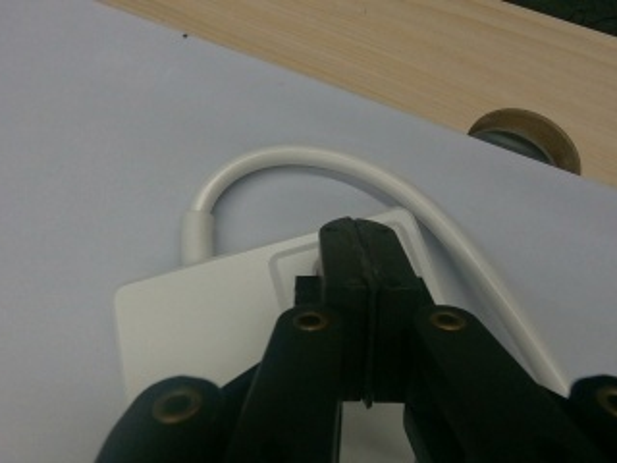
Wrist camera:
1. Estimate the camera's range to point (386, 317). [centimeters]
About 7.5 centimeters.
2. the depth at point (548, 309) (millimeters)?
129 millimeters from the camera.
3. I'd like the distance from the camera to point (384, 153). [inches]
Close to 5.9 inches.
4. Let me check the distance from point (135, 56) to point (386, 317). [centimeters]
Roughly 15.0 centimeters.
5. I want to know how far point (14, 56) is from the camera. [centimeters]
Estimated at 16.8 centimeters.
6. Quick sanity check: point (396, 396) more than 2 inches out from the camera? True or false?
True
